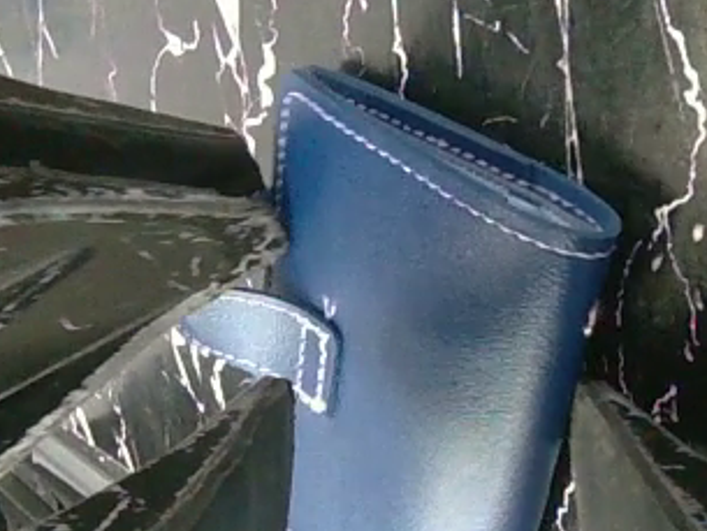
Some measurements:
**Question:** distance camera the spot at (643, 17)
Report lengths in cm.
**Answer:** 12.2

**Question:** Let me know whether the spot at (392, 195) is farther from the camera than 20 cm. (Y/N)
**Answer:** N.

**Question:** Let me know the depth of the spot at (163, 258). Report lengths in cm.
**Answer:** 16.3

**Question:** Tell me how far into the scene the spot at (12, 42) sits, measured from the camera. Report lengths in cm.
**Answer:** 30.2

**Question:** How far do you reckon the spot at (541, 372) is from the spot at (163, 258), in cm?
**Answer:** 7.0

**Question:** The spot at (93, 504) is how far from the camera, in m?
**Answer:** 0.097

